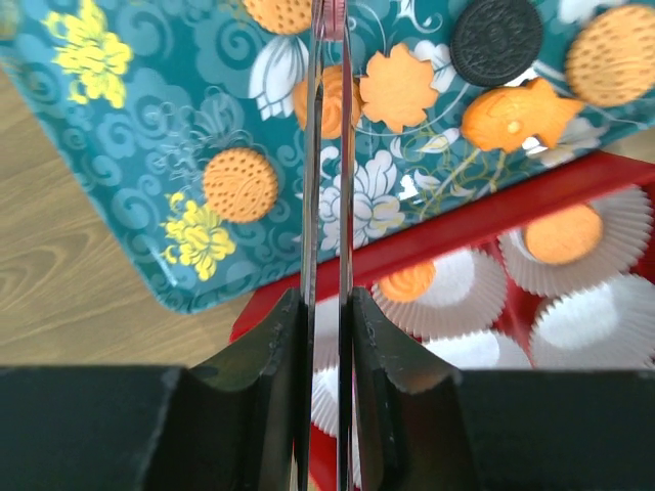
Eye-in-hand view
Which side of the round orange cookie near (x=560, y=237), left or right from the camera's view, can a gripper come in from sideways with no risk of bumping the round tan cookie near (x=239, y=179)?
right

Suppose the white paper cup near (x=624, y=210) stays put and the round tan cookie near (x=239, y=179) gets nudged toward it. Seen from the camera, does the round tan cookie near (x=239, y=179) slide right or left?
right

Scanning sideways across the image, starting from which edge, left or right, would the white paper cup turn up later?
left

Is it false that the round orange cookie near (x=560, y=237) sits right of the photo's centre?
no

